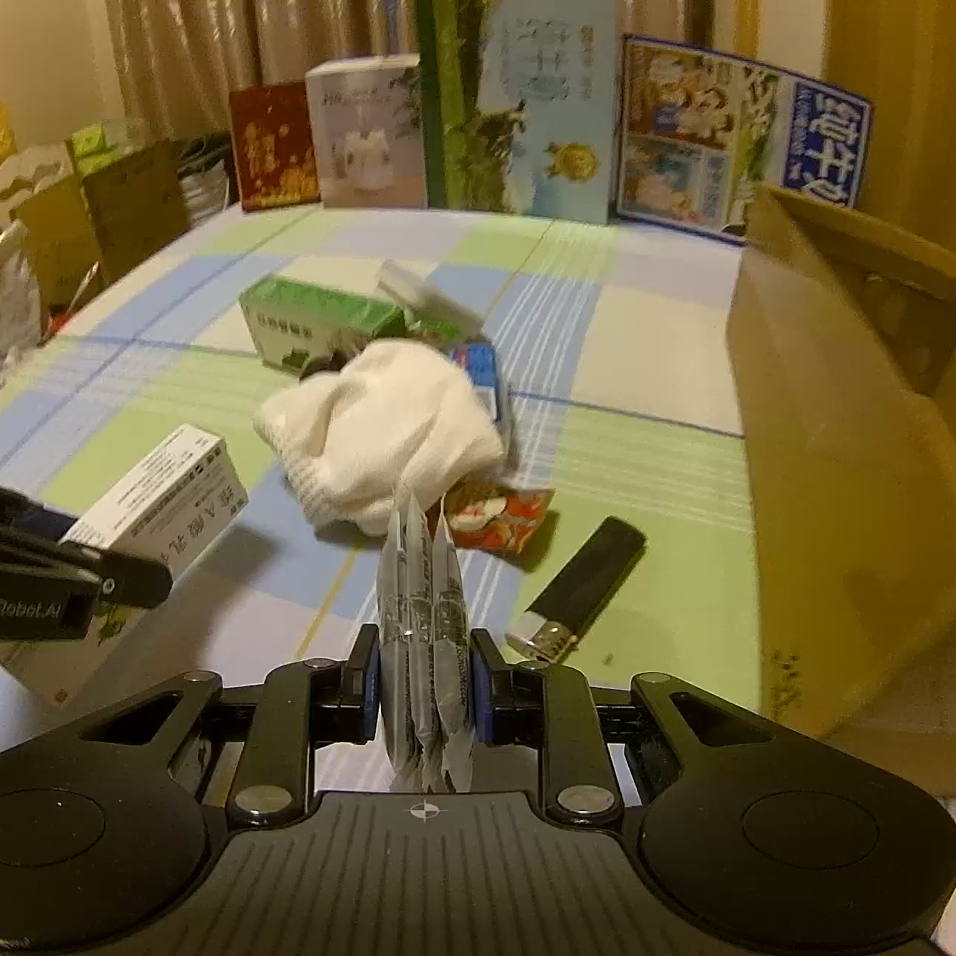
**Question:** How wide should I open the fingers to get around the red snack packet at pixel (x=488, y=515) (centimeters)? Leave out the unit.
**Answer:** 4.2

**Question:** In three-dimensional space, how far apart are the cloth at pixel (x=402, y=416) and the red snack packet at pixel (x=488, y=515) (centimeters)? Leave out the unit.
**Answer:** 5.6

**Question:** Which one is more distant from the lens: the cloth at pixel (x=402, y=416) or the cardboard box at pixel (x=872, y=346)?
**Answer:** cloth

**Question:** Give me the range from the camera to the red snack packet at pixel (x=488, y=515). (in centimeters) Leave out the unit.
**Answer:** 23.5

